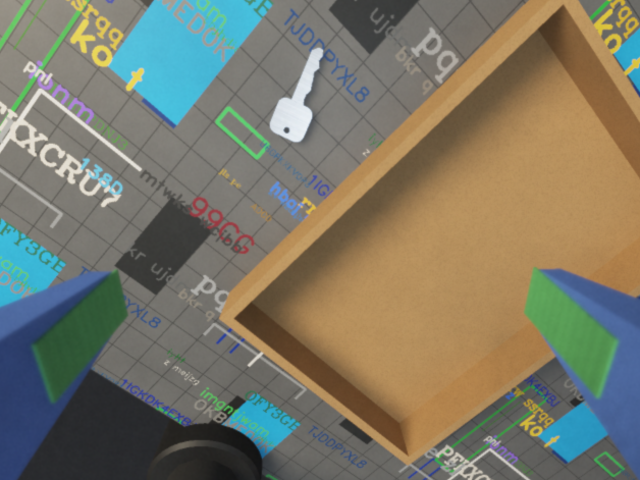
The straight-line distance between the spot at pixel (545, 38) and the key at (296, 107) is 15 centimeters.
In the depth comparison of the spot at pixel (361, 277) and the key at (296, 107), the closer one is the key at (296, 107).
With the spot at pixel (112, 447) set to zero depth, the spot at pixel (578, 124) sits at -85 centimeters.
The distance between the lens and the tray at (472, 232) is 27 centimeters.
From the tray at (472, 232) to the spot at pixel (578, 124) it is 9 centimeters.
